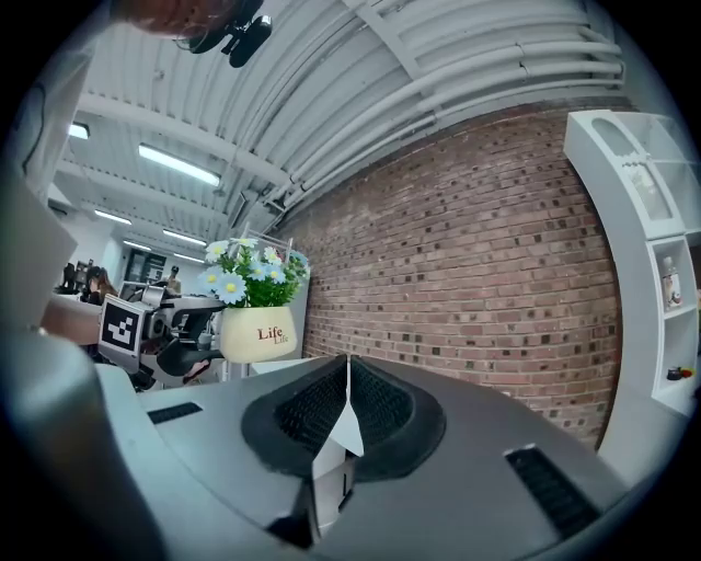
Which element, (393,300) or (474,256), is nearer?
(474,256)

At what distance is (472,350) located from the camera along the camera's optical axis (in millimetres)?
658

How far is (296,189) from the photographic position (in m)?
1.841

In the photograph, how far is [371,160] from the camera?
1.428m

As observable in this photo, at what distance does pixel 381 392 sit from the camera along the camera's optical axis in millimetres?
75

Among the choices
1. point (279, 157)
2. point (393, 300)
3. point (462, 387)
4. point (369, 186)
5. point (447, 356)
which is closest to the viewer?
point (462, 387)

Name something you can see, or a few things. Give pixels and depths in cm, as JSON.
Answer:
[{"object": "brick wall", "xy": [471, 241], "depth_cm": 76.2}]

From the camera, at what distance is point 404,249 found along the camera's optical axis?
1.038 metres

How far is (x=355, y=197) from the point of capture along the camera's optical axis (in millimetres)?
1484

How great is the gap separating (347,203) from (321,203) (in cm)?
52.2

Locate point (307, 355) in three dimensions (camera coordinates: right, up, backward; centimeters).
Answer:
(-42.4, -74.5, -146.5)

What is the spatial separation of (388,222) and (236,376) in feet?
5.722

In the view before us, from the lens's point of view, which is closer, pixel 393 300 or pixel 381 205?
pixel 393 300

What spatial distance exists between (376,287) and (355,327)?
32.7 centimetres

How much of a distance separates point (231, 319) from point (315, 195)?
218.8cm

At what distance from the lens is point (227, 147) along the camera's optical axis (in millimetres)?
1370

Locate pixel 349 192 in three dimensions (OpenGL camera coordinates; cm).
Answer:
(-1.8, 85.9, -156.3)

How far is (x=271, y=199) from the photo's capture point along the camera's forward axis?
6.810 feet
